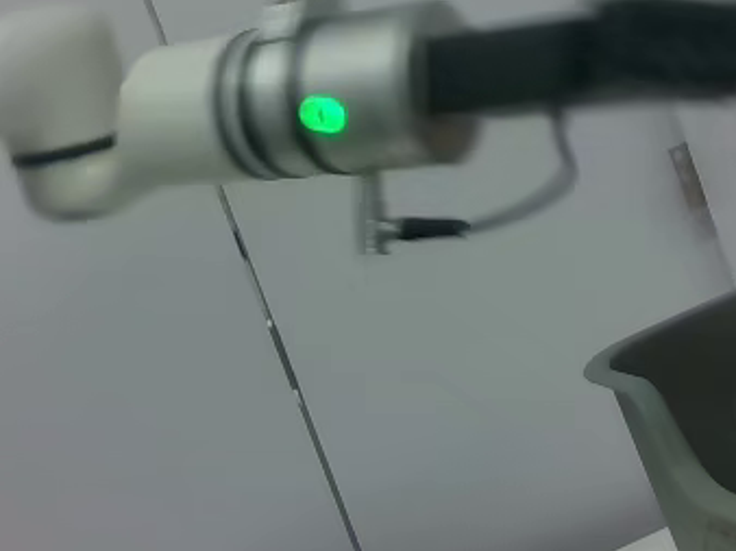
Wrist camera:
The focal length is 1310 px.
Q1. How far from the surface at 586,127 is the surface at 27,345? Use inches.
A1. 15.5 inches

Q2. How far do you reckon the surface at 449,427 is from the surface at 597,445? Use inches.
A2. 4.0 inches

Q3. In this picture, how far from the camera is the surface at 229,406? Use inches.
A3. 34.3 inches

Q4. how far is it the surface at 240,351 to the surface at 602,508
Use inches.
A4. 10.5 inches

